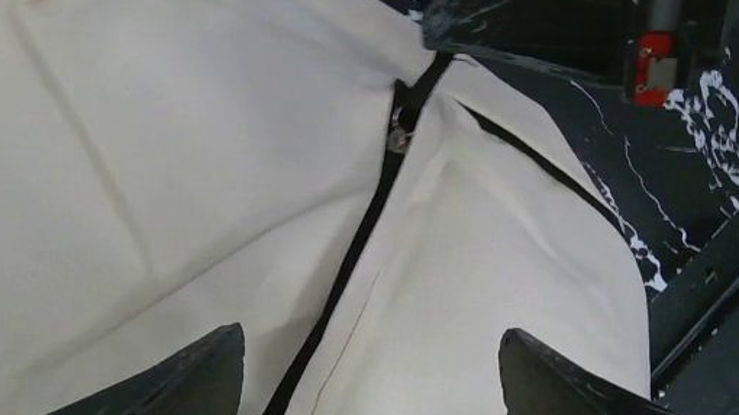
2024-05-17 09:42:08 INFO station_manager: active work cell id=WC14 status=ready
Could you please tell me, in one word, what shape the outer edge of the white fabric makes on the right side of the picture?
Curved

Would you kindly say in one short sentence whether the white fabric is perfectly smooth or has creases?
The white fabric has some soft creases in it.

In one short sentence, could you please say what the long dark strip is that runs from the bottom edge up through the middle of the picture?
It is a black zipper.

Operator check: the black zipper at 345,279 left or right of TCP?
left

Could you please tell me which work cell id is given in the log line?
Work cell WC14

